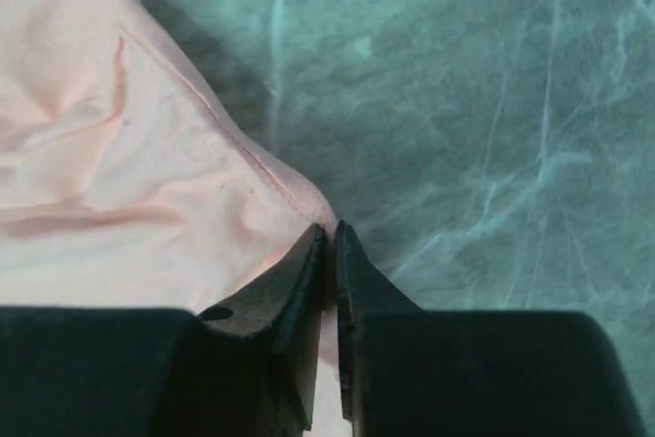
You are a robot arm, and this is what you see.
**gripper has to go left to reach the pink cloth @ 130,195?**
yep

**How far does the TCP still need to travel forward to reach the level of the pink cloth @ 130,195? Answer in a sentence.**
Moving straight along its axis, the tool tip reaches the level of the pink cloth @ 130,195 after 31 mm.

